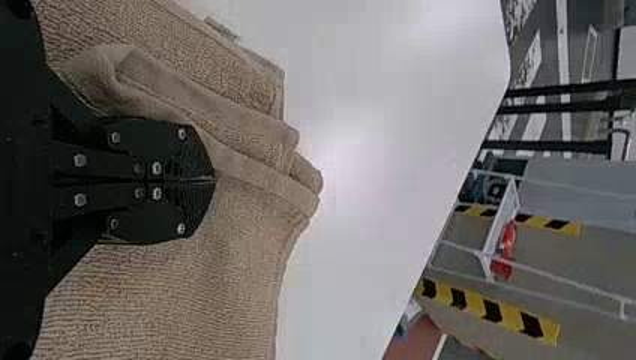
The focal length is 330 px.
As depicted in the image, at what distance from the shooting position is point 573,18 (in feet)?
14.925

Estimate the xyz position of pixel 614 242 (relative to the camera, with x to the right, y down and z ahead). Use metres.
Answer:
(1.564, 0.342, 1.733)

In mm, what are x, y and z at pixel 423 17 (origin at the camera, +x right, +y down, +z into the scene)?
(122, -195, 390)

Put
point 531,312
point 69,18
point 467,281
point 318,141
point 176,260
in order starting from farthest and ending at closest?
1. point 467,281
2. point 531,312
3. point 318,141
4. point 176,260
5. point 69,18

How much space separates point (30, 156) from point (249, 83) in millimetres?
135

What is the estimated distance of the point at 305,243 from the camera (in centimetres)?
28.7

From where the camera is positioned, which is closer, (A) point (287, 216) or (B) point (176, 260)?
(B) point (176, 260)

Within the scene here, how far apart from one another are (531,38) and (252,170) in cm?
414.5

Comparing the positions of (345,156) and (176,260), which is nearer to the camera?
(176,260)

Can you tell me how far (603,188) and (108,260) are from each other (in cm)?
247.1

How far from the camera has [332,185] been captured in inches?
12.01

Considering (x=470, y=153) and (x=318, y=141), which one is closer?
(x=318, y=141)

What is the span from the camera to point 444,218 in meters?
0.480

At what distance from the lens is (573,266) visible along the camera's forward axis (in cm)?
174.9

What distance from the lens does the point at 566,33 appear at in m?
4.364

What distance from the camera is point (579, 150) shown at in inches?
64.88

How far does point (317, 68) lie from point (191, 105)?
0.127 m

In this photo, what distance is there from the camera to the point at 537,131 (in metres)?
4.021

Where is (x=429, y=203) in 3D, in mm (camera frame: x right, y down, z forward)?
(146, 34, 445)

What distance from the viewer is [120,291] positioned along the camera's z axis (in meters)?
0.170

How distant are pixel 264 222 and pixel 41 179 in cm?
14.2

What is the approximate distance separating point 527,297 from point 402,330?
0.695 m

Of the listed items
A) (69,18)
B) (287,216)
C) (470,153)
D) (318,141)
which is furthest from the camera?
(470,153)
